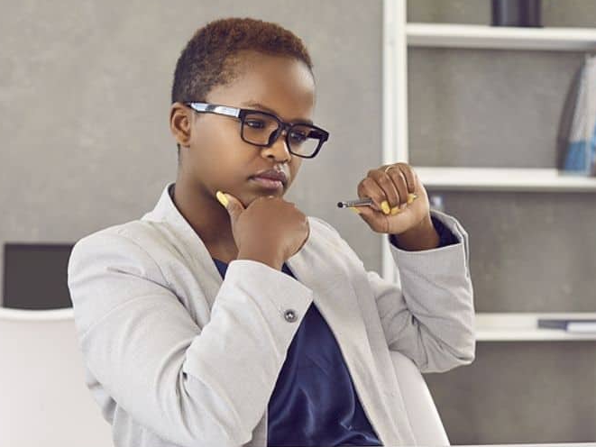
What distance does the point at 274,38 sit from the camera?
1.59 metres

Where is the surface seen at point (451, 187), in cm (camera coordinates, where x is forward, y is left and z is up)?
(325, -42, 10)

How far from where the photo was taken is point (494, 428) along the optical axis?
11.2 ft

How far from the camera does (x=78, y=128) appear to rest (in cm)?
328

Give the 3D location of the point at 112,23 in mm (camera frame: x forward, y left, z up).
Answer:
(3297, 506, 546)

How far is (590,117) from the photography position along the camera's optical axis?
10.4 feet

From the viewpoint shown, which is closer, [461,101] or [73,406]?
[73,406]

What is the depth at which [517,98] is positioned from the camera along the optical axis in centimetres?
344

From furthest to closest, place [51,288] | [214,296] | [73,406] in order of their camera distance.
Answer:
[51,288], [73,406], [214,296]

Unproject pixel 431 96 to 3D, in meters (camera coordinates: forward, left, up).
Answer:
(3.41, -0.38, 0.36)

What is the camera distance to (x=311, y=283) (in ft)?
5.24

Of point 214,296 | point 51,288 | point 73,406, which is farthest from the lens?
point 51,288

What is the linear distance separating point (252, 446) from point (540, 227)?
2.22 m

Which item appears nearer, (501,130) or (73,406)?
(73,406)

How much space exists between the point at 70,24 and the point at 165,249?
77.7 inches

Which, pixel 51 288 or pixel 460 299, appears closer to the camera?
pixel 460 299

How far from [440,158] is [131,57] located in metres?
0.91

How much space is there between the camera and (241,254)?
135cm

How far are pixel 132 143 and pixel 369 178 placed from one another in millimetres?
1836

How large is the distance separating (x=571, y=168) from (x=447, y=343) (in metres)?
1.69

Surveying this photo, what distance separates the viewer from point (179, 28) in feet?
10.9

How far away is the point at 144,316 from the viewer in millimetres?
1314

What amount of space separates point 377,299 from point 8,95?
6.01 ft
